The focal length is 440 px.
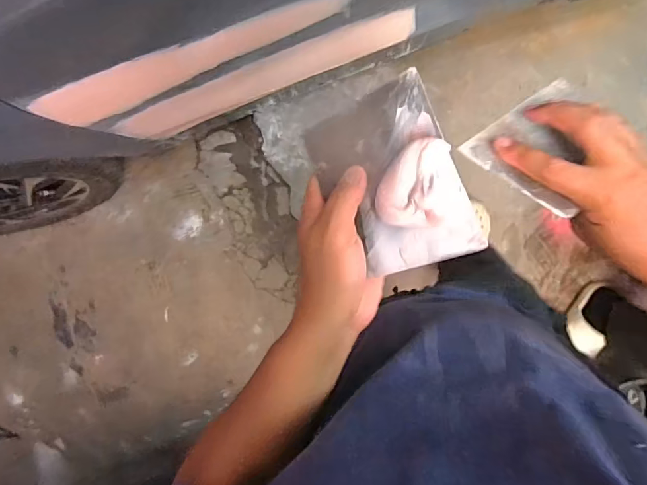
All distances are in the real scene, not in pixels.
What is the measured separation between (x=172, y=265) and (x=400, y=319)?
1198 mm

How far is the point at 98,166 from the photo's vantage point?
1160 mm

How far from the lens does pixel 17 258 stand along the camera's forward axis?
4.855ft

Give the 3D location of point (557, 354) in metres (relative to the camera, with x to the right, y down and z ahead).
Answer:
(0.184, 0.089, 0.370)

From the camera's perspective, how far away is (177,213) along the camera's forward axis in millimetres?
1523

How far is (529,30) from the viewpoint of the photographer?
4.607ft

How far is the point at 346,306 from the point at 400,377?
7.7 cm

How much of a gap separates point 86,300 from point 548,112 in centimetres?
155.1

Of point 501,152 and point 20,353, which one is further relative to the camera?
point 20,353

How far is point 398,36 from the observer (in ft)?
2.997

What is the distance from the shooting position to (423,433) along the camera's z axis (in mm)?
305

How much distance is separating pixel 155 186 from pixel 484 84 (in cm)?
115.5

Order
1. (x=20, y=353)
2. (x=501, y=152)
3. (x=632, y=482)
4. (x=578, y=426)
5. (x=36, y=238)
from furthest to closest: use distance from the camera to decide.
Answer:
(x=20, y=353)
(x=36, y=238)
(x=501, y=152)
(x=578, y=426)
(x=632, y=482)

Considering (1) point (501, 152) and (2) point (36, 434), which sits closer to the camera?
(1) point (501, 152)

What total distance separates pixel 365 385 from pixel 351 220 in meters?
0.132

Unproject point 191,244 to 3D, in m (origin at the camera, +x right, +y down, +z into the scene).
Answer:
(-0.457, 0.008, 1.481)

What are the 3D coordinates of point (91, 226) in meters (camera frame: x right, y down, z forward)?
(-0.815, -0.057, 1.476)

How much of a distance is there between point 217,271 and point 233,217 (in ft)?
0.646

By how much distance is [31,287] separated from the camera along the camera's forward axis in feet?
5.183

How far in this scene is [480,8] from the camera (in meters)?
1.390

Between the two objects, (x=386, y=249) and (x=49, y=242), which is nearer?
(x=386, y=249)

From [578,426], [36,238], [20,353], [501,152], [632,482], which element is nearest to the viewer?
[632,482]

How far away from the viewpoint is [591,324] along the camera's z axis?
133.2 centimetres
